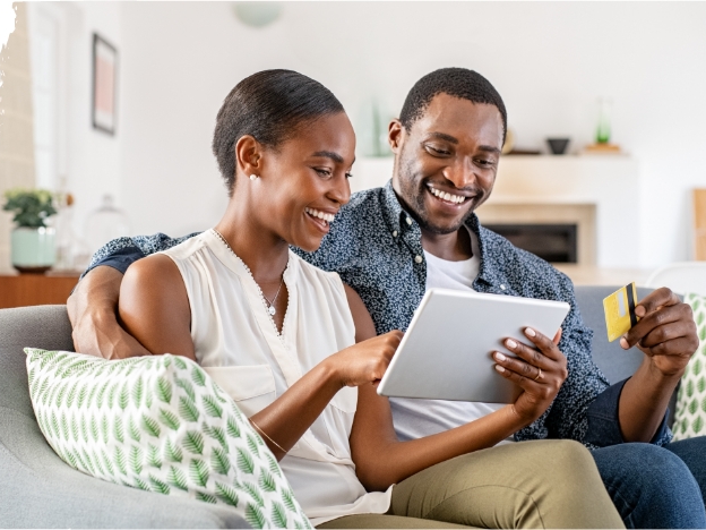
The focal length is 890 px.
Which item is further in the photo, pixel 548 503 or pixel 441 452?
pixel 441 452

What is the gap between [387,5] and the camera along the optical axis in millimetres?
6355

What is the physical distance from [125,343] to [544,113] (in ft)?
18.2

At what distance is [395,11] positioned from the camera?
636cm

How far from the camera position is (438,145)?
1.80 meters

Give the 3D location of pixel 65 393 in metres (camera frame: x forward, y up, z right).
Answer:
(1.13, -0.16, -0.36)

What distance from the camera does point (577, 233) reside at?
21.0 feet

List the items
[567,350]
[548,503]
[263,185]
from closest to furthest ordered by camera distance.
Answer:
[548,503] < [263,185] < [567,350]

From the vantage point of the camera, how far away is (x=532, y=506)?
46.9 inches

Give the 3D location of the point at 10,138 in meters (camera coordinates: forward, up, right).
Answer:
(3.97, 0.56, -1.53)

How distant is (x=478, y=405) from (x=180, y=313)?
68 centimetres

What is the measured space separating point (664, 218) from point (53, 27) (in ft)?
13.9

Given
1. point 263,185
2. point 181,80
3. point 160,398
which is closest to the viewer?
point 160,398

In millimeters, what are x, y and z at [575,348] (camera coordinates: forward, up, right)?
(1885, -175, 468)

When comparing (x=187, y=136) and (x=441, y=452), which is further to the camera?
(x=187, y=136)

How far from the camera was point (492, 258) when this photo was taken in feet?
6.29

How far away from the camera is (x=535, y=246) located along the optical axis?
6397 mm

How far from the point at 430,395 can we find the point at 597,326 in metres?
1.02

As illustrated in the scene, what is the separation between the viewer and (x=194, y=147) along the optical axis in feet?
20.7

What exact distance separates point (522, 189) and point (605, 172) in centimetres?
60

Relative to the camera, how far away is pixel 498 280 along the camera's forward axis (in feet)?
6.18

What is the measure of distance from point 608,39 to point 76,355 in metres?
5.82
